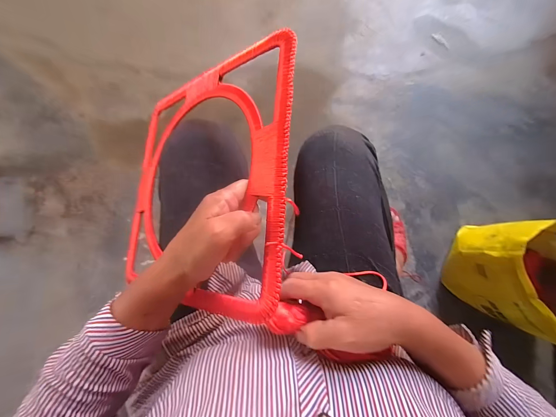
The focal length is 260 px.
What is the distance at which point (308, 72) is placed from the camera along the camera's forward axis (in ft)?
2.790

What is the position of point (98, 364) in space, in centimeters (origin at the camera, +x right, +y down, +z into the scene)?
(-16.3, 14.3, 23.6)

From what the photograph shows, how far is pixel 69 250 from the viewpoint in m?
0.825

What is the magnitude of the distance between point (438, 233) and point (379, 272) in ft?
1.547

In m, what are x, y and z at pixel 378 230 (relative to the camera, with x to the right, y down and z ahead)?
(0.152, 0.034, 0.391)

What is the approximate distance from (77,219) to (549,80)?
1.519m

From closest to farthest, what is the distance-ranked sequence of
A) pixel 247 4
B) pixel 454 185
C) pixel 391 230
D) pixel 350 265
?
pixel 350 265 < pixel 391 230 < pixel 454 185 < pixel 247 4

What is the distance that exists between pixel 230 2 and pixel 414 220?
1008 millimetres

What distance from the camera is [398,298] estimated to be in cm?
27.3

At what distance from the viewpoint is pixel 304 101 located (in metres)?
0.860

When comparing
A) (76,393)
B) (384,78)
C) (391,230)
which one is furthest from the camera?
(384,78)

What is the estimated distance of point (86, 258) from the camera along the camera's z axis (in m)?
0.819

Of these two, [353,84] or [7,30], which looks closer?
[353,84]

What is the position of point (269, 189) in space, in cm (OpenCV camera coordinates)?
(-0.9, -2.0, 27.1)

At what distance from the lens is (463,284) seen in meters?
0.645

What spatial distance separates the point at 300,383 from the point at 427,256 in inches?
24.72

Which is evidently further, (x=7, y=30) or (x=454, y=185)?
(x=7, y=30)

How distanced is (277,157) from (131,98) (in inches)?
34.28

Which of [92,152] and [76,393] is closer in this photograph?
[76,393]

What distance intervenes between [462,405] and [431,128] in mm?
695

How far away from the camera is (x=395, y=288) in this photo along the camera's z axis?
0.389 metres

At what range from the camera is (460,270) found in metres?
0.640

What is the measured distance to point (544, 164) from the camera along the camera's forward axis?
758 millimetres
